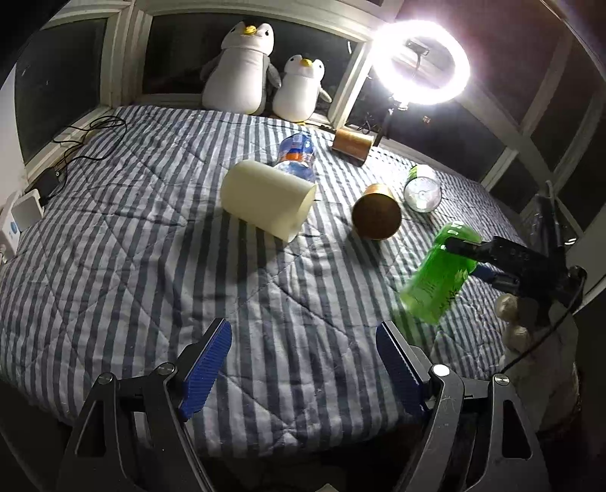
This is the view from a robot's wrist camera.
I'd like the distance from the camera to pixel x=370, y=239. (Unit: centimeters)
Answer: 33.6 centimeters
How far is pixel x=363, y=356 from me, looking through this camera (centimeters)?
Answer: 21.4 centimeters
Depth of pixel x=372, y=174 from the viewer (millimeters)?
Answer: 490 millimeters
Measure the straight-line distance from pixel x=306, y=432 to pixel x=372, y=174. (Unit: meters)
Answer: 0.498 meters
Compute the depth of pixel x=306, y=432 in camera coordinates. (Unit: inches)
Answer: 6.2 inches
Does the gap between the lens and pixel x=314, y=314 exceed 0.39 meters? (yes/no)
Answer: no
